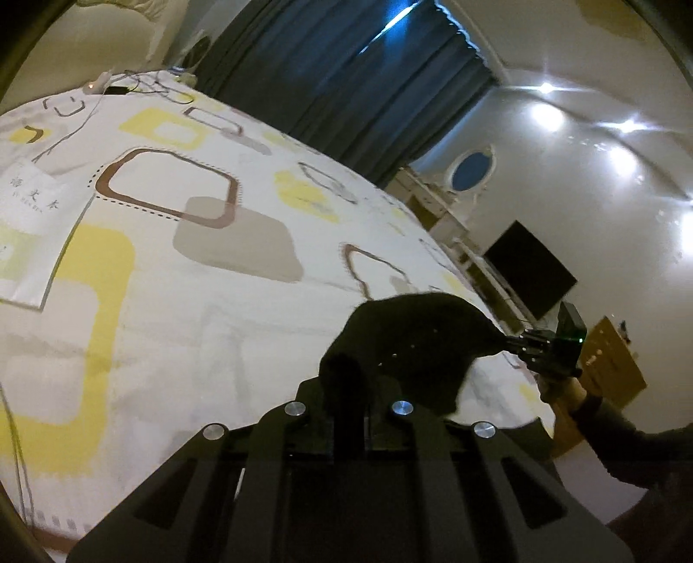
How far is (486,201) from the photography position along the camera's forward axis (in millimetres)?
2873

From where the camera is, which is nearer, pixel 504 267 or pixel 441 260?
pixel 441 260

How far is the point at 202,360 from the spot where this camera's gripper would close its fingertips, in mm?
155

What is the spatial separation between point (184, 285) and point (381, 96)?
4.061 meters

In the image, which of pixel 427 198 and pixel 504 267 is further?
pixel 427 198

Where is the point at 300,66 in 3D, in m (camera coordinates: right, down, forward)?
(-0.601, -2.973, 2.529)

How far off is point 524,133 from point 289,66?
3380 millimetres

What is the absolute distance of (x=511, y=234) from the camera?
207.5 cm

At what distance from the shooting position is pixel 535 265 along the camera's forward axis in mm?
1745

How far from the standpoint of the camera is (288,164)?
80.5 cm

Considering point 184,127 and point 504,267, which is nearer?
point 184,127

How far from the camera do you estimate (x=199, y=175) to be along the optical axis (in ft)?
1.346

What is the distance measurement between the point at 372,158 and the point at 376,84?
121.4 centimetres

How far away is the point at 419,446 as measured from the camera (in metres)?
0.066

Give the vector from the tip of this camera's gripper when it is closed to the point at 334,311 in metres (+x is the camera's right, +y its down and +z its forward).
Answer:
(-0.017, -0.004, 0.267)

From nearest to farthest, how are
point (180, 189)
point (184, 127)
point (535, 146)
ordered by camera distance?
point (180, 189)
point (184, 127)
point (535, 146)

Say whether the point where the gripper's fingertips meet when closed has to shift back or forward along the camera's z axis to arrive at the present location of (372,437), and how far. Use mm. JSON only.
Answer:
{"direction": "back", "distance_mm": 56}

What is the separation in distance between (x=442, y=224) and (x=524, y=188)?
47.58 inches

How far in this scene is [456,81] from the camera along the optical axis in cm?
304.5

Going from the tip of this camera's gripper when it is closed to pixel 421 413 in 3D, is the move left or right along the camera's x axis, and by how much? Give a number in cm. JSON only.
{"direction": "right", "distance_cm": 2.6}

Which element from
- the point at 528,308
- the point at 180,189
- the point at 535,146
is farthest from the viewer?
the point at 535,146

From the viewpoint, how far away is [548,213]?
2.203m

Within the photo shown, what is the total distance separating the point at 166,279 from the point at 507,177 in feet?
12.075

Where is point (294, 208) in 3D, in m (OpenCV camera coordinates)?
(-0.116, -0.189, 0.574)

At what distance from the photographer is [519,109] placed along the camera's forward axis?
107.90 inches

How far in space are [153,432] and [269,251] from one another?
31.0 centimetres

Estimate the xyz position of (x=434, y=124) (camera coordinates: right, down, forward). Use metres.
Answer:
(1.433, -2.708, 3.497)
